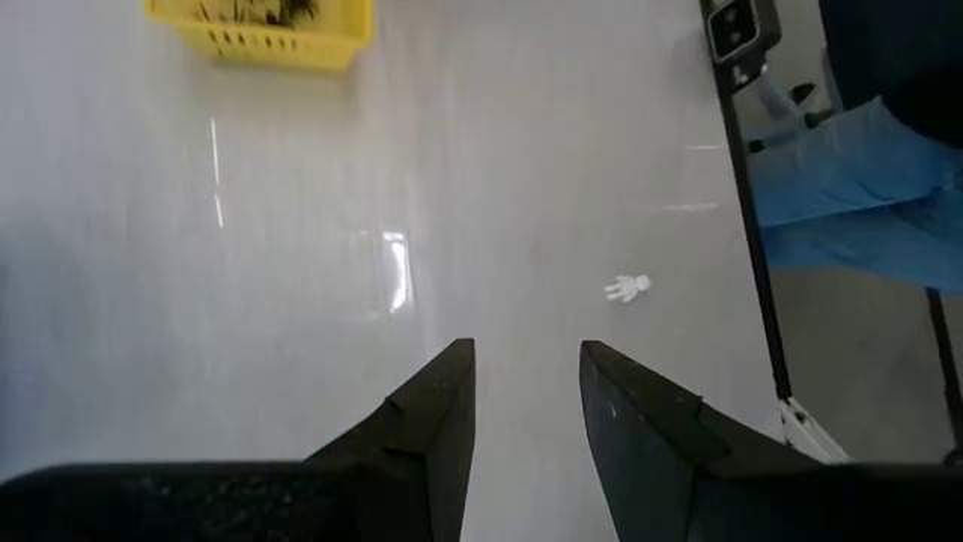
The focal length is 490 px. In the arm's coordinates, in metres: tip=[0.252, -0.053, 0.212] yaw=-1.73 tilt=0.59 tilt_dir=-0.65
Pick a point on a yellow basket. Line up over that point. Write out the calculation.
Yellow basket: at (316, 45)
Where the gripper would land: (402, 359)
Offset right in the picture ≈ -0.060 m
Offset up in the picture ≈ 0.177 m
Picture right, in the arm's axes = (cos(yaw), sin(yaw)) = (cos(-1.73), sin(-1.73)) = (-0.159, -0.987)
Picture up, in the arm's axes = (-sin(yaw), cos(yaw)) = (0.987, -0.159)
Move = offset right × picture right + offset up × picture up = -0.060 × (-0.159, -0.987) + 0.177 × (0.987, -0.159) = (0.184, 0.031) m
Goal = tip + move = (0.252, -0.053) + (0.184, 0.031) = (0.436, -0.022) m
Length of the move = √(0.184² + 0.031²) = 0.187 m
Lined up already (within 0.02 m)? 0.187 ≥ 0.02, so no
